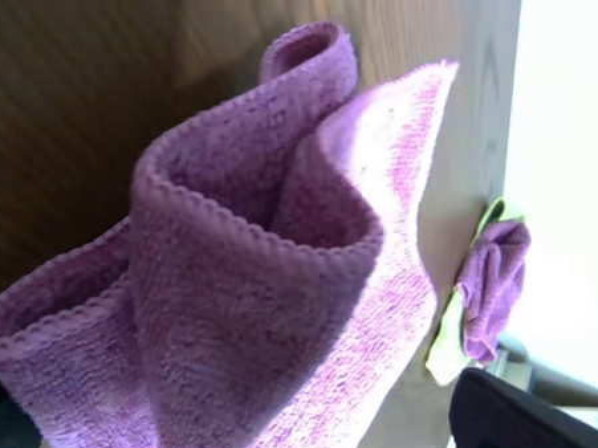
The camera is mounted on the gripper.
gripper-frame offset to the cloth at (x=261, y=305):
0.005 meters right, then 0.030 meters up, then 0.010 meters back.
